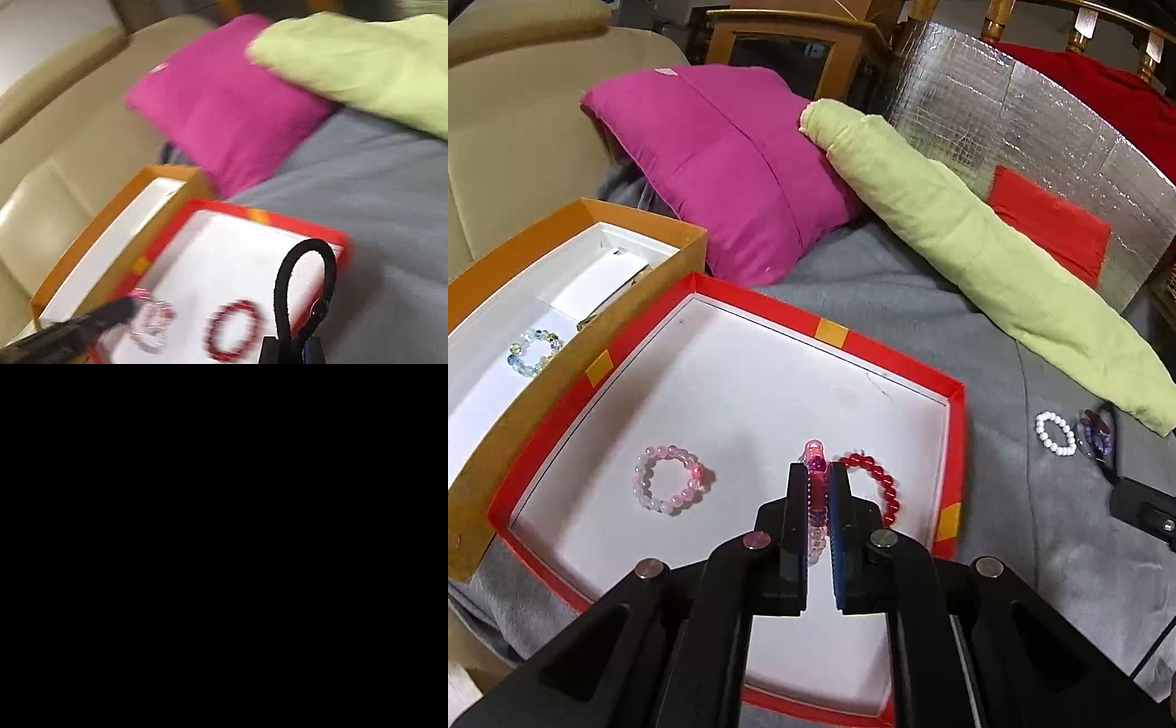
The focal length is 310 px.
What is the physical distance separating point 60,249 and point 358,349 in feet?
1.931

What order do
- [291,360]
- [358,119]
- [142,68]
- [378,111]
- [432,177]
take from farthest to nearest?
[142,68] > [358,119] > [378,111] > [432,177] > [291,360]

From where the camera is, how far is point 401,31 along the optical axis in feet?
1.579

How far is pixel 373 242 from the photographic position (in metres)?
0.278

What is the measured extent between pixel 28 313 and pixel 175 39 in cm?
85.3

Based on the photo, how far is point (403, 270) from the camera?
0.771ft

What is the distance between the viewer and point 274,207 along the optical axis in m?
0.397

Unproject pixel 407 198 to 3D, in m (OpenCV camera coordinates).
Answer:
(0.202, 0.011, 0.303)

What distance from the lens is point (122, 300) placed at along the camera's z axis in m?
0.224

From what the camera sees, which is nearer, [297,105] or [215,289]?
[215,289]

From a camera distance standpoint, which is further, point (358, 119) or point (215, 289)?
point (358, 119)

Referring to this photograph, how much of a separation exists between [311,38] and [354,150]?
186 mm

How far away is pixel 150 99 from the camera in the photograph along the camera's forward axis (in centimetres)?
59.0

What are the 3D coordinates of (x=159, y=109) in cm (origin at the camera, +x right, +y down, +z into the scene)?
(-12.4, -14.0, 56.9)

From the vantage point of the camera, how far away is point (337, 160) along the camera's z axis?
1.368 ft

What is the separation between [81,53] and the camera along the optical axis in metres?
0.738

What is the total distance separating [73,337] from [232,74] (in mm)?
475

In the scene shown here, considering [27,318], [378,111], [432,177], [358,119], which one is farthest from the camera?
[27,318]

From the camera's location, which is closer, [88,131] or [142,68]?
[88,131]

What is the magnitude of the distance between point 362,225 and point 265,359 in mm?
252

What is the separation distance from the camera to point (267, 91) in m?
0.499

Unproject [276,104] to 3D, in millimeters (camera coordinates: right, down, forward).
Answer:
(80, -128, 492)

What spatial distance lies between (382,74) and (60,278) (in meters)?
0.625
